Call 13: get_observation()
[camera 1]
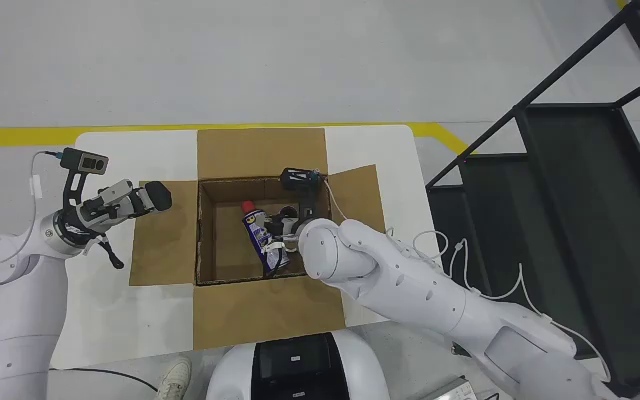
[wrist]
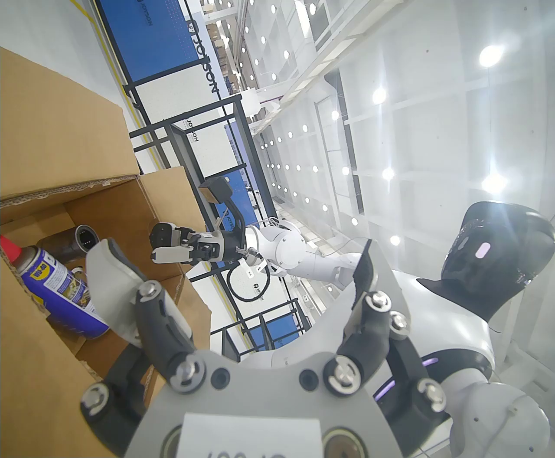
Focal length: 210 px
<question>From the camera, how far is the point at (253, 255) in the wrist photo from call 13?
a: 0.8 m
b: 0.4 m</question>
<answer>b</answer>
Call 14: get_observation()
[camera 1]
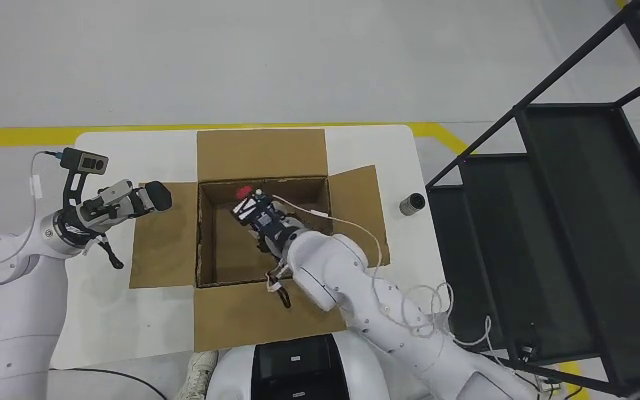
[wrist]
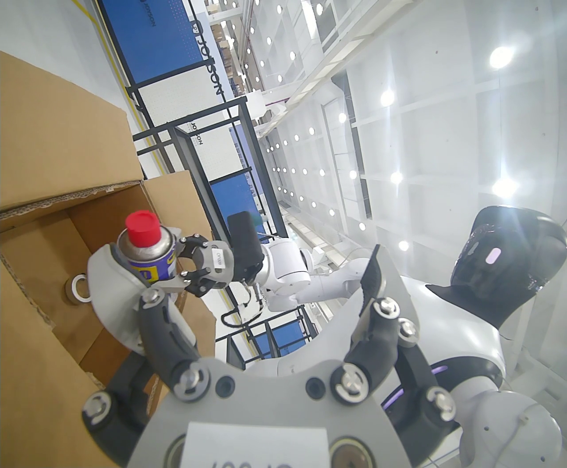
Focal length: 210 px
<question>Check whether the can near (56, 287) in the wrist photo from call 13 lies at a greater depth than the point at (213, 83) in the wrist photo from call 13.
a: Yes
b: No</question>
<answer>b</answer>
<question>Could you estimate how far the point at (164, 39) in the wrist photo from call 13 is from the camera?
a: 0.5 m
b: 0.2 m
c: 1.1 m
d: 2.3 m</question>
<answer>d</answer>
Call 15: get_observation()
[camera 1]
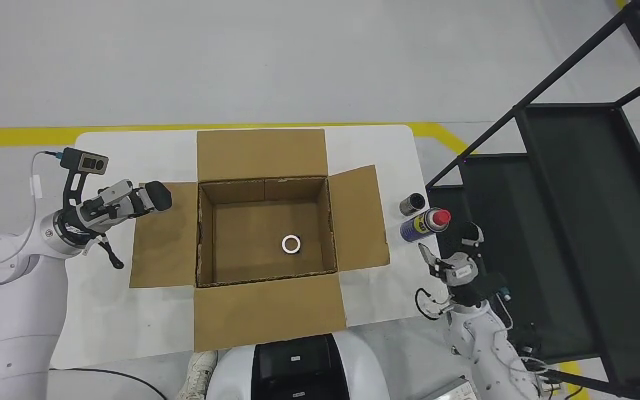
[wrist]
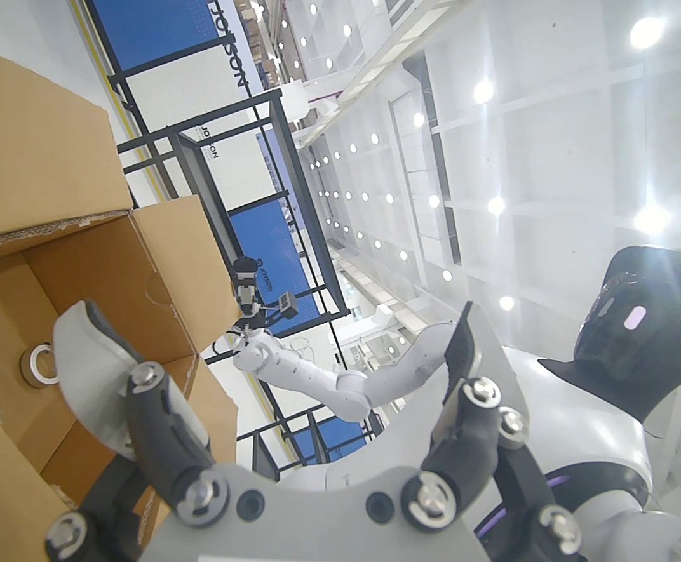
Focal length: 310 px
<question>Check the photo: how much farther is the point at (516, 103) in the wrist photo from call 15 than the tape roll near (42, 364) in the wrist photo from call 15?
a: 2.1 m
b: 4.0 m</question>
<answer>b</answer>
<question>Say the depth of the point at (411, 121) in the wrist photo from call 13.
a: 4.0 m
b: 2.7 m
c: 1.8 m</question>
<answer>a</answer>
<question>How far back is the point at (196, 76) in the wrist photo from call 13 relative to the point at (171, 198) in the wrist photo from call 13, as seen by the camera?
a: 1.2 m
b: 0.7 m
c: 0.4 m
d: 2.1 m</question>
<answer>d</answer>
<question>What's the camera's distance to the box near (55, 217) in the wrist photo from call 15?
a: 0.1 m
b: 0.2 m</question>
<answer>b</answer>
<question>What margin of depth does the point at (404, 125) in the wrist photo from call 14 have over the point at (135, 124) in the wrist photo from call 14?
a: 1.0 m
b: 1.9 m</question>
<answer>b</answer>
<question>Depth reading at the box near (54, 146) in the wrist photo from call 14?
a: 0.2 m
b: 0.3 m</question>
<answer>a</answer>
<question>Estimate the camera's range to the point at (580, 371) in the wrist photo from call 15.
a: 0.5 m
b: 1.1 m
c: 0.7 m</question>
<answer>a</answer>
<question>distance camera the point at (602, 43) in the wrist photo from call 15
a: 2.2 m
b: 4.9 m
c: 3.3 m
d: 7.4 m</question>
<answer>c</answer>
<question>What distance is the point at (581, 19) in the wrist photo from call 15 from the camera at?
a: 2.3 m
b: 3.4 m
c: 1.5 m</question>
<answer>b</answer>
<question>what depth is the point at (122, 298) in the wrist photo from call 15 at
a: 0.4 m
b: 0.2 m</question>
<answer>a</answer>
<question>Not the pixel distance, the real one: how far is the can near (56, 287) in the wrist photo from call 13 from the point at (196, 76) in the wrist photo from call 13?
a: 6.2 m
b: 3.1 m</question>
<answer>b</answer>
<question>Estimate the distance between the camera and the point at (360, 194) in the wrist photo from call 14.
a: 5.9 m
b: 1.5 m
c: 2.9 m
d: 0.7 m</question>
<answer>a</answer>
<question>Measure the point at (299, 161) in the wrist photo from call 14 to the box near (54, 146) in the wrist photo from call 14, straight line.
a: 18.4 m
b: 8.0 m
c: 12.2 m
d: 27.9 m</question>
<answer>b</answer>
